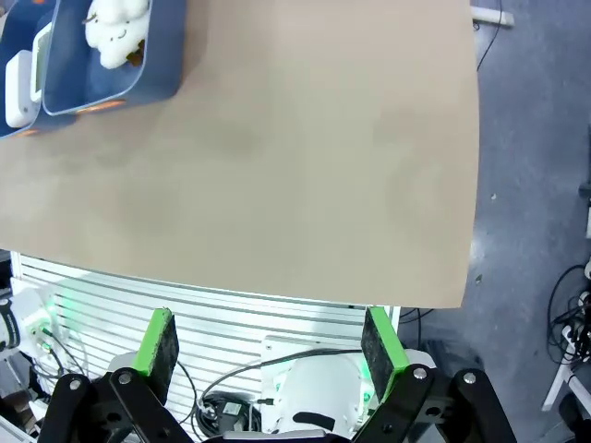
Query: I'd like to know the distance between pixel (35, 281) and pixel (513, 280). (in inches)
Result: 64.8in
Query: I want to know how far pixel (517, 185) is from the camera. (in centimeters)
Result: 107.3cm
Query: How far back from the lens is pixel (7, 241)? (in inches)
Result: 23.3in
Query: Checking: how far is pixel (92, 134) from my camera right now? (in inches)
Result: 18.8in
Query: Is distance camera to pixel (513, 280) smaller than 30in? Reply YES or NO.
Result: NO
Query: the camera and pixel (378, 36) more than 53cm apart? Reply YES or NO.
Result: NO
